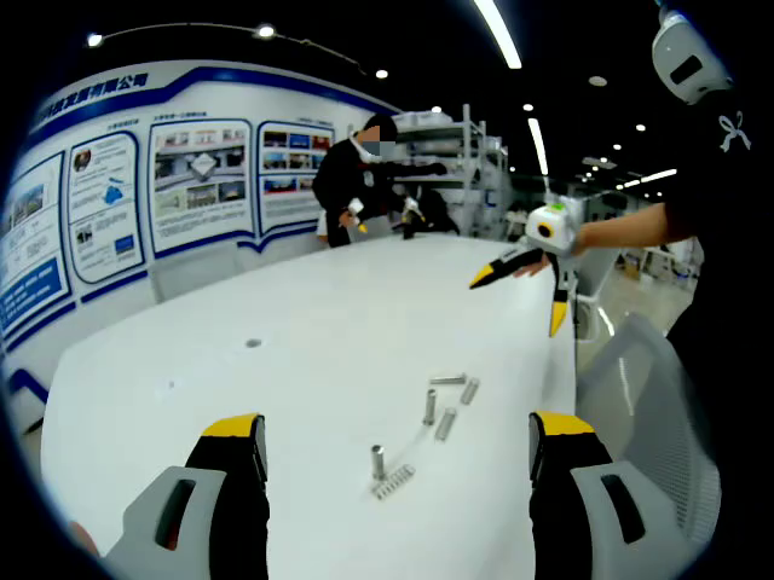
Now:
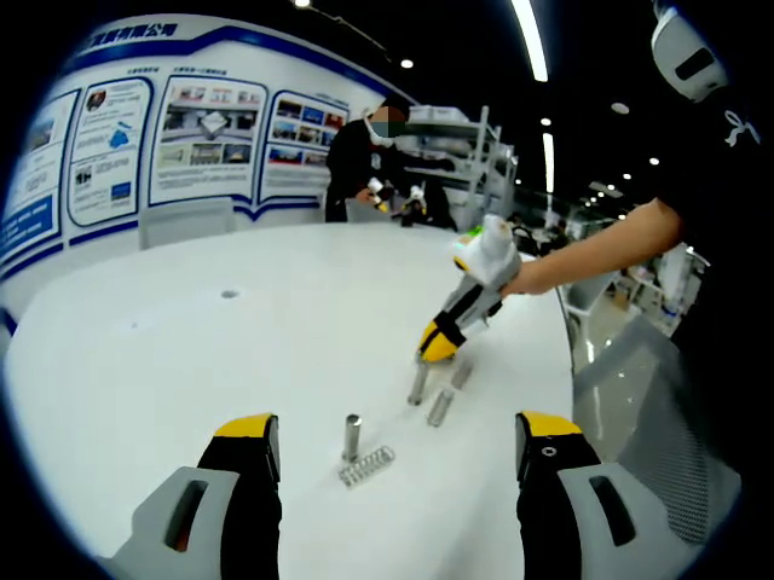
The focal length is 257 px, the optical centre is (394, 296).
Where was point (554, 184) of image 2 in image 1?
[548, 166]
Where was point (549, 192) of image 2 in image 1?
[545, 175]
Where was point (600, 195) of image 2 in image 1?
[594, 169]
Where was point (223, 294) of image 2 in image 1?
[247, 343]
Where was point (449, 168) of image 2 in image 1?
[441, 172]
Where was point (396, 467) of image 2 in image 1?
[417, 480]
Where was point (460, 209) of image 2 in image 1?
[458, 209]
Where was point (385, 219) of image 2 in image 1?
[386, 233]
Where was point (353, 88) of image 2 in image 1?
[334, 107]
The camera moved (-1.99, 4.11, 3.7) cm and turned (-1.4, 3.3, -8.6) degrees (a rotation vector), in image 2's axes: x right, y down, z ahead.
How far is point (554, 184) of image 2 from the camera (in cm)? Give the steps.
Same point in image 1: (548, 166)
Lens distortion: too large to triangulate
Depth ≈ 452.4 cm
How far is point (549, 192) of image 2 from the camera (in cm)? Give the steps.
Same point in image 1: (545, 175)
Lens distortion: too large to triangulate
Depth ≈ 459.3 cm
